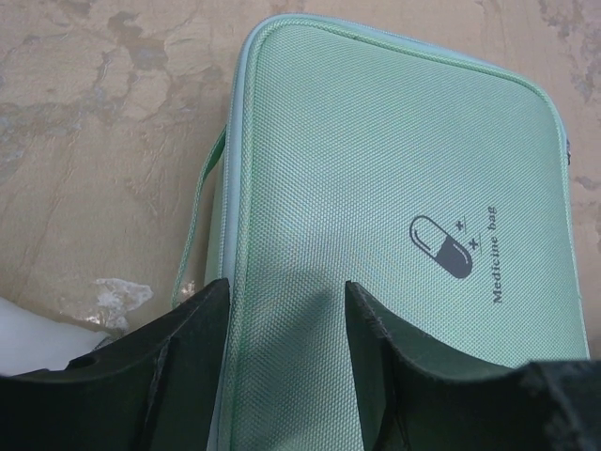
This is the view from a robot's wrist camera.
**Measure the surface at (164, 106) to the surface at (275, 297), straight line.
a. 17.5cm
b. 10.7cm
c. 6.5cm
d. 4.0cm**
a

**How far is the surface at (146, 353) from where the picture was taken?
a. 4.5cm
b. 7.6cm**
b

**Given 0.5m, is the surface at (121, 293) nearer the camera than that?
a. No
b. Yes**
b

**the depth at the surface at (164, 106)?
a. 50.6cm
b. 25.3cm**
b

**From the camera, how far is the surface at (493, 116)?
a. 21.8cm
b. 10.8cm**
a

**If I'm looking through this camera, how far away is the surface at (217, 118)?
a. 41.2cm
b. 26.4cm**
b

